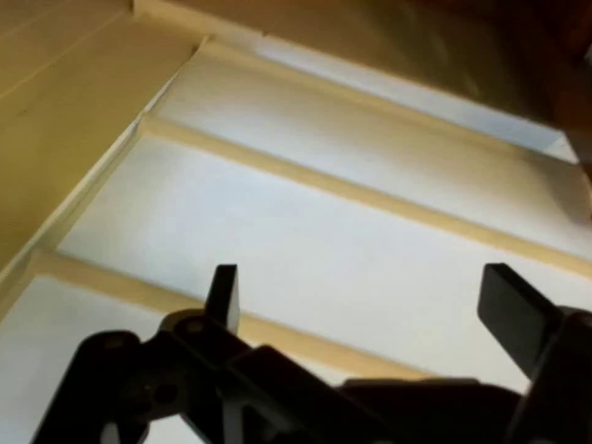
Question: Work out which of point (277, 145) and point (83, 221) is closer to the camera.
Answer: Point (83, 221)

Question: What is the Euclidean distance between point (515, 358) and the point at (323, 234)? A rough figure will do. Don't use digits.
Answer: Three hundred fifty-two millimetres

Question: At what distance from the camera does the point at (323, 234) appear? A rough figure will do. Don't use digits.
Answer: Four hundred eighty-nine millimetres

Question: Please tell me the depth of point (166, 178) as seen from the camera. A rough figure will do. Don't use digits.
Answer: Four hundred ninety-one millimetres

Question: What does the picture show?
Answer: A black gripper is held over a white surface divided by pale, wood-like strips.

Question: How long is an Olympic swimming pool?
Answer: An Olympic swimming pool is 50 metres long.

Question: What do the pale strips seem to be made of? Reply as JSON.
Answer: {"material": "wood"}

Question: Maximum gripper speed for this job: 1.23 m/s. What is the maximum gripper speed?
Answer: 1.23 m/s

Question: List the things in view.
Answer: There are black gripper fingers, white panels, pale dividing strips and a yellowish-brown surface at the side.

